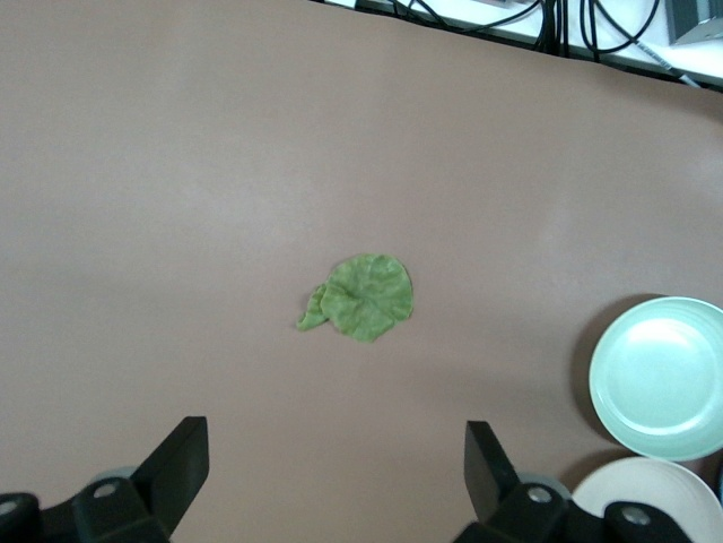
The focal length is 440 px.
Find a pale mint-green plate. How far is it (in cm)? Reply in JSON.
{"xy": [656, 368], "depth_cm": 54.0}
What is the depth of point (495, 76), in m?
0.546
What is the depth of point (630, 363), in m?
0.541
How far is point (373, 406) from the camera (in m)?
0.561
